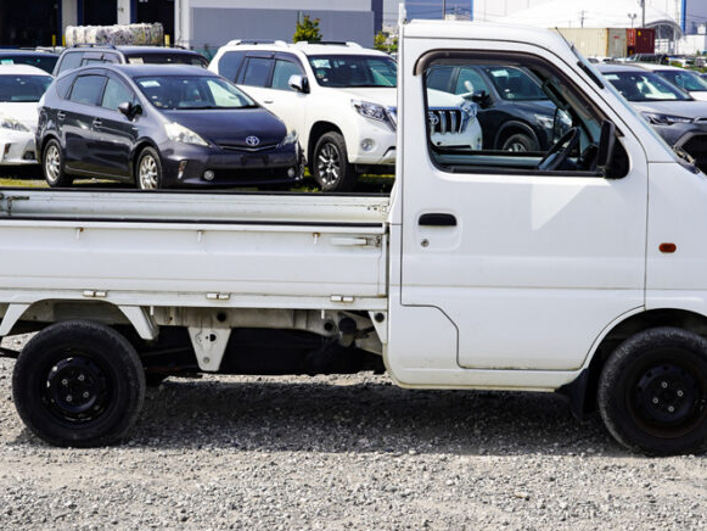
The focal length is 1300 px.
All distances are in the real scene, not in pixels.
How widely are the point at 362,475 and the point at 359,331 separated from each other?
73 centimetres

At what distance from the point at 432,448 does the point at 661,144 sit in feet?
6.12

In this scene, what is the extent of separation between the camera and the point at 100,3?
58945 millimetres

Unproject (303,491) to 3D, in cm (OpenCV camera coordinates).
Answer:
(-22, 101, 581)

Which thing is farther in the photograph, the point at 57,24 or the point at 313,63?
the point at 57,24

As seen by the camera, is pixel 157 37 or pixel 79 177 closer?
pixel 79 177

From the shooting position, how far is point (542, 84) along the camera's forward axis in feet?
22.4

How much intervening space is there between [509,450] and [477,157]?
5.18 ft

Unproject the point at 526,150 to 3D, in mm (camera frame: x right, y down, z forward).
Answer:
(977, -650, 7361)

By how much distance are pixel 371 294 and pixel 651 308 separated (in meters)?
1.33

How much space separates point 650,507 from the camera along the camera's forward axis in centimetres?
566

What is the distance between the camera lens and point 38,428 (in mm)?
6359

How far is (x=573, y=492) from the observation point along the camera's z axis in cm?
585

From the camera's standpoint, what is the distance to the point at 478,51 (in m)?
6.26

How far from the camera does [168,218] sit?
665 cm

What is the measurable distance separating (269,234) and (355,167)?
11.2 metres

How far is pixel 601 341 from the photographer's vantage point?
6329 millimetres

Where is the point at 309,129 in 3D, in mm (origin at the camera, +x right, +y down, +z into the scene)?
(-600, -1856, 17761)

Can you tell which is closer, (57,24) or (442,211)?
(442,211)

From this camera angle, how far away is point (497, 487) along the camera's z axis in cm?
591

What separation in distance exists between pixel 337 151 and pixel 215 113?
6.78 ft

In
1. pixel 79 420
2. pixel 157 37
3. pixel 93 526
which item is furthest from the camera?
pixel 157 37

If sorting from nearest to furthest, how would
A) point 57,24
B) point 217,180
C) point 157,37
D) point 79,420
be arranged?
point 79,420 < point 217,180 < point 157,37 < point 57,24
